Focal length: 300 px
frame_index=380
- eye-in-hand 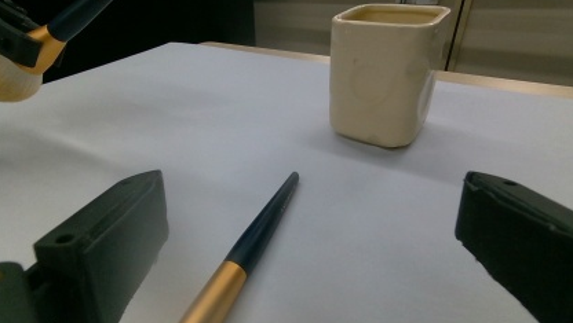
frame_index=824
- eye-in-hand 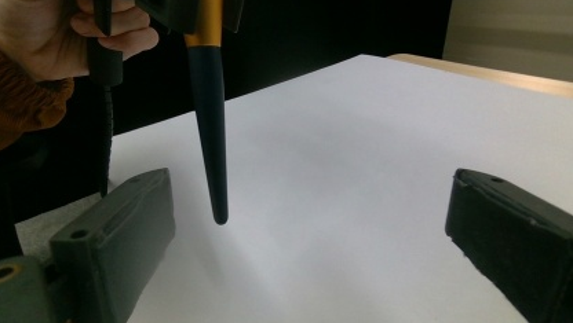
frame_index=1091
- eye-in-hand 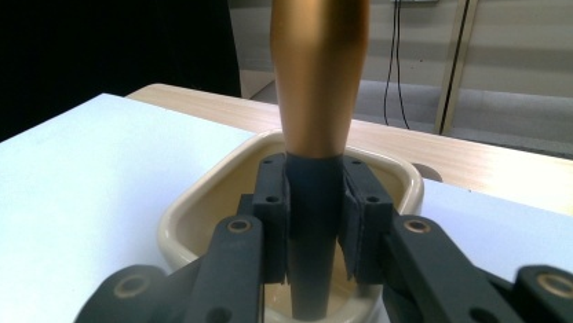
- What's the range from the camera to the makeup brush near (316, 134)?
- Depth: 7.7 centimeters.
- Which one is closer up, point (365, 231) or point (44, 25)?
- Point (365, 231), I think.
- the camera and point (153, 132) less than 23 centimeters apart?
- no
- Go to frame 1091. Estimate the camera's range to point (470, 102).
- It's roughly 126.3 centimeters from the lens.
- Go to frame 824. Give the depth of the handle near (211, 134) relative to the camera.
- 15.7 centimeters, roughly.
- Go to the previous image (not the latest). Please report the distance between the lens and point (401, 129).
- About 34.1 centimeters from the camera.
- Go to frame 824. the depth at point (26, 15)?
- Roughly 18.8 centimeters.
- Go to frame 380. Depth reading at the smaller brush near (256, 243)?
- It's 18.4 centimeters away.
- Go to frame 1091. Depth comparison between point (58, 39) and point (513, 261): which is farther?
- Point (58, 39) is further away.
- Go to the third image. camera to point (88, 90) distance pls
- I'd estimate 109.4 centimeters.
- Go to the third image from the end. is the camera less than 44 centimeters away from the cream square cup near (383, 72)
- yes
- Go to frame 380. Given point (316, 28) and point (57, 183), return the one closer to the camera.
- Point (57, 183) is closer.
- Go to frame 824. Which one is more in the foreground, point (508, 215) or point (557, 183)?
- Point (508, 215), by the look of it.
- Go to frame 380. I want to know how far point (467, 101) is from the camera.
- Around 34.7 centimeters.
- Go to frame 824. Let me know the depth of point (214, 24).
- Somewhere near 14.3 centimeters.
